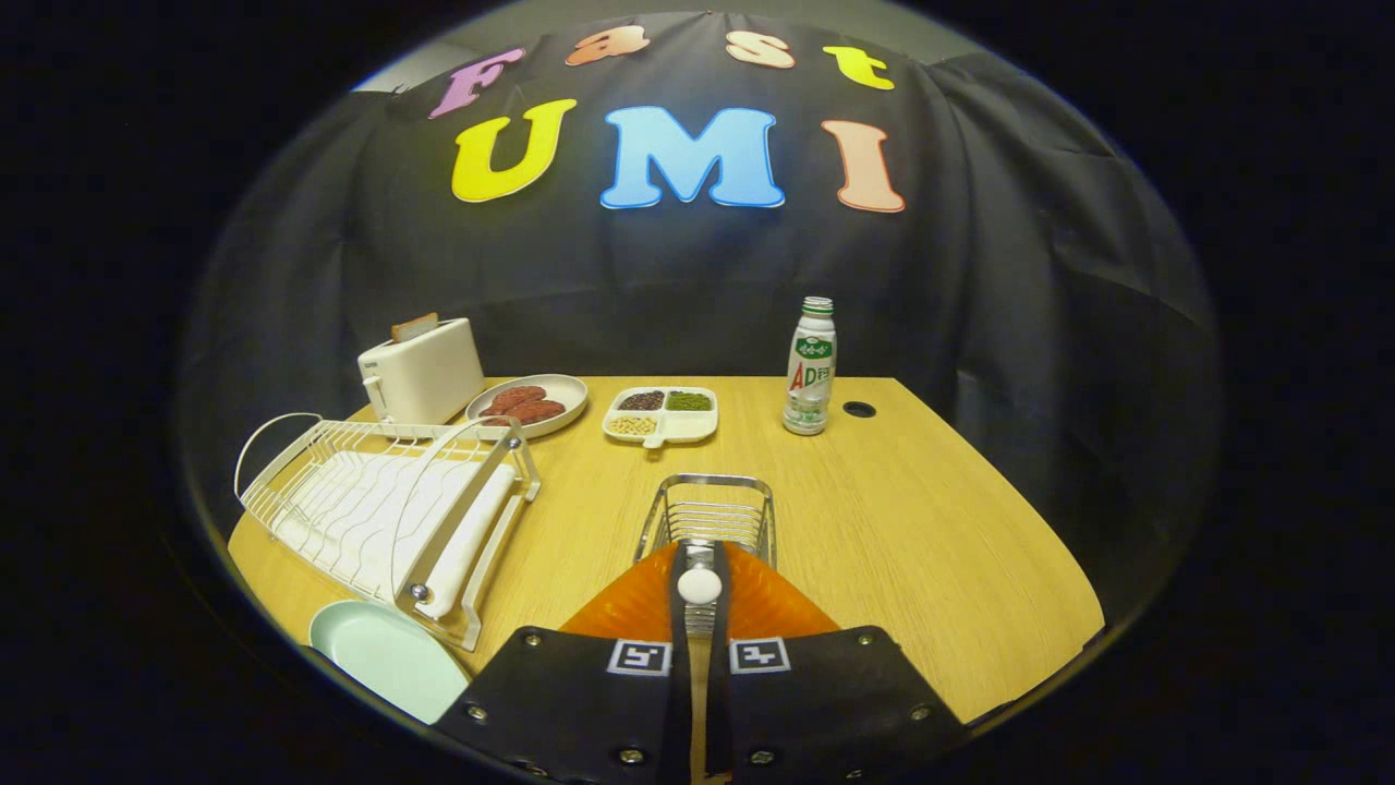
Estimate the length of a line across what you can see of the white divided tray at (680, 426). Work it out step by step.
True size ~ 16.7 cm
Edge pixels: (604, 417), (718, 417)
Apparent size = 718 - 604 = 114 px
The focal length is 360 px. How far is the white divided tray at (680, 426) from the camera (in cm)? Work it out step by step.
Depth = focal length * true size / apparent size = 360 * 16.7 / 114 = 52.7 cm
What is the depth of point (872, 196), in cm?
57.1
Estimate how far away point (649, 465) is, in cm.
42.0
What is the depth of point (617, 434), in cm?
45.5
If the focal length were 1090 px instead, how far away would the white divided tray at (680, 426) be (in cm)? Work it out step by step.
Depth = focal length * true size / apparent size = 1090 * 16.7 / 114 = 159.7 cm
